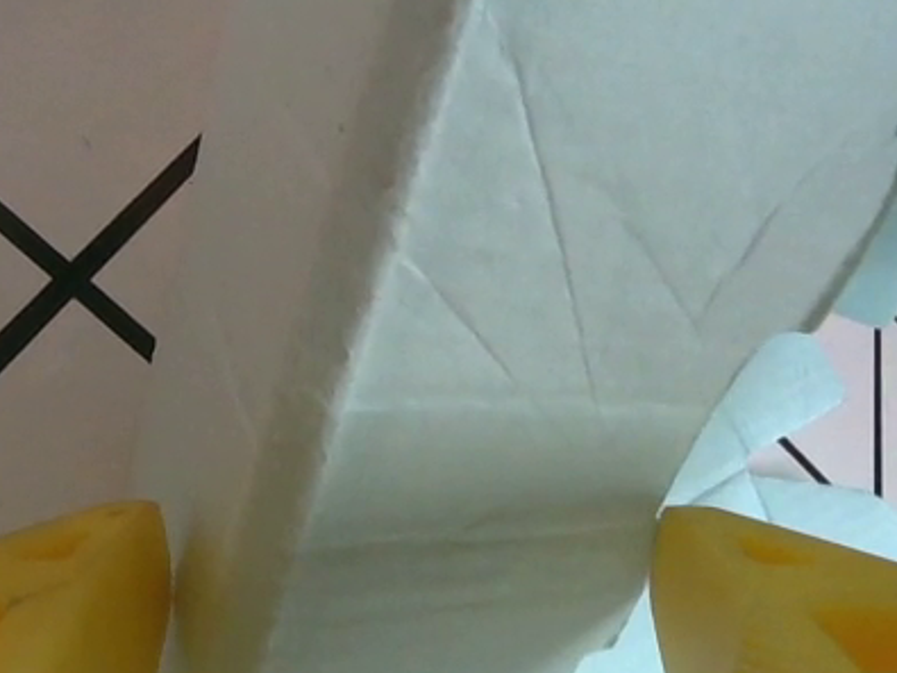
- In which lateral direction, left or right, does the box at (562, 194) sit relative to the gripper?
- right
